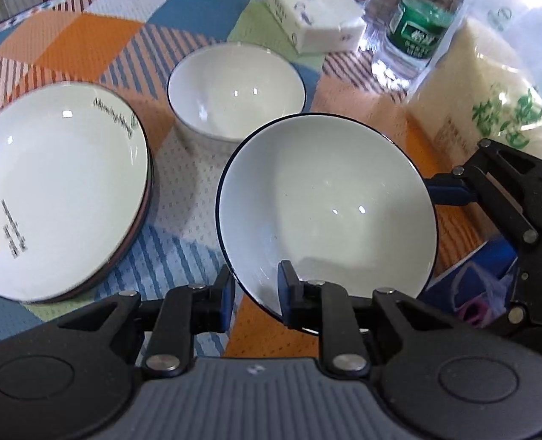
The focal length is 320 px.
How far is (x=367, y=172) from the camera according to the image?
179mm

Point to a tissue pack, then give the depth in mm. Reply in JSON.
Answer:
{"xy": [312, 17], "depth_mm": 320}

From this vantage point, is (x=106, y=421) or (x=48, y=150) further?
(x=48, y=150)

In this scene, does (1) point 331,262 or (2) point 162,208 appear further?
(2) point 162,208

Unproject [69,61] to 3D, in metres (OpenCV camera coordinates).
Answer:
(-0.255, -0.198, 0.307)

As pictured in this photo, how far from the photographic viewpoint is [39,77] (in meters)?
0.29

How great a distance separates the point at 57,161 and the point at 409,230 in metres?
0.29

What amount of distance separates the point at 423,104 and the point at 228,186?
26.6cm

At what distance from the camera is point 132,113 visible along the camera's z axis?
23.5 cm

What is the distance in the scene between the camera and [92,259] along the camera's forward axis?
0.21 meters

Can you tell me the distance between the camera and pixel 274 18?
1.251 ft

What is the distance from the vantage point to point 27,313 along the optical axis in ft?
0.68

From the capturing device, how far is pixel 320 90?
0.34 m

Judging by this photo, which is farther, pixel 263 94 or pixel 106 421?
pixel 263 94

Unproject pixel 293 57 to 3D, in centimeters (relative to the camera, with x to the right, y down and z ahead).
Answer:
(3.0, -19.8, 35.5)

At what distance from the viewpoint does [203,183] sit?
27.8cm

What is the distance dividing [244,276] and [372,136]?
10.4 cm

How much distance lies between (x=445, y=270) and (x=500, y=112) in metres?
0.16
